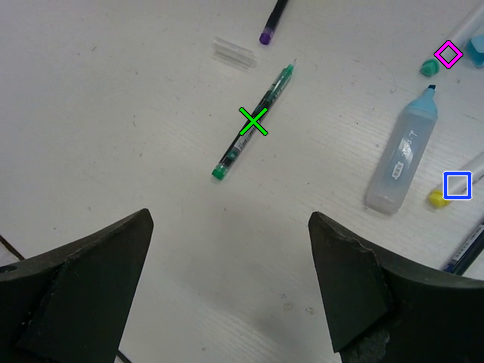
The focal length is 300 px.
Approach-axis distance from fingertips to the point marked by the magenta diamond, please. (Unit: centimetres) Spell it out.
Fourteen centimetres.
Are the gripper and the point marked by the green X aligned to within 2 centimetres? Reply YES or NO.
NO.
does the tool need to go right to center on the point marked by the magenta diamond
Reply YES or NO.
YES.
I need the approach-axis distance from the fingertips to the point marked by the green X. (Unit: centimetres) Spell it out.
Eleven centimetres.
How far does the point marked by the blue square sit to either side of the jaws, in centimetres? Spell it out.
Right by fifteen centimetres.
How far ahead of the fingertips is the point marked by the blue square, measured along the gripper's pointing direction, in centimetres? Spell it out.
Five centimetres.
